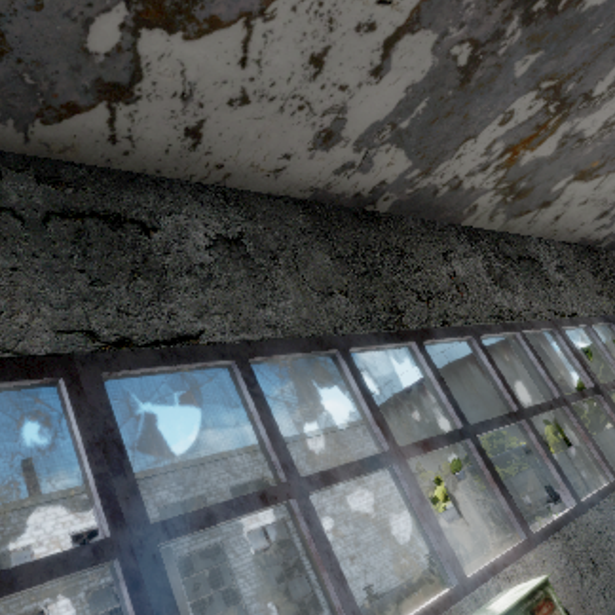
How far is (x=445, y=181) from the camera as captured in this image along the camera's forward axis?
815 centimetres

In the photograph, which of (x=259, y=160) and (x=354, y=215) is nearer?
(x=259, y=160)

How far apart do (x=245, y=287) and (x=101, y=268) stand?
1356 millimetres

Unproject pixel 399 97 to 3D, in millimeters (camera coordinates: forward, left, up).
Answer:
(6181, -926, 2125)

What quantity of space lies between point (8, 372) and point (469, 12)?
4.90m

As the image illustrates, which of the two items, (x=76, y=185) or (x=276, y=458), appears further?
(x=76, y=185)

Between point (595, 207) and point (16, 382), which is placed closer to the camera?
point (16, 382)

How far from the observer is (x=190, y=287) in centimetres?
500

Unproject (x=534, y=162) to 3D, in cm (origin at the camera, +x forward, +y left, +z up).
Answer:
(885, -326, 210)

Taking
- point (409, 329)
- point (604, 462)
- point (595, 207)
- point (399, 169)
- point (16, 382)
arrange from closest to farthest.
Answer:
point (16, 382) < point (409, 329) < point (399, 169) < point (604, 462) < point (595, 207)

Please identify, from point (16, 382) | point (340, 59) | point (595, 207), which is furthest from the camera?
point (595, 207)

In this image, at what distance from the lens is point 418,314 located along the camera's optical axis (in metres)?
7.11

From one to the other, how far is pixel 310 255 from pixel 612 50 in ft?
14.3

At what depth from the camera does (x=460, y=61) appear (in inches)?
241

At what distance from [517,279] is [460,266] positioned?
160 cm

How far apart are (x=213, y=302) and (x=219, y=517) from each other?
180 centimetres

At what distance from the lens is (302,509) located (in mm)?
4426

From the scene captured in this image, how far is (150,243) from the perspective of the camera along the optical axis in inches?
197

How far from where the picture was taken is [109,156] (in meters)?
5.12

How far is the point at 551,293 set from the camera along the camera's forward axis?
10.4 meters

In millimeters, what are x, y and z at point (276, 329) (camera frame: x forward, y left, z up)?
(5362, 282, -192)

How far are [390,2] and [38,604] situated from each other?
26.5 metres

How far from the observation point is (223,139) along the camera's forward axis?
5.56 metres
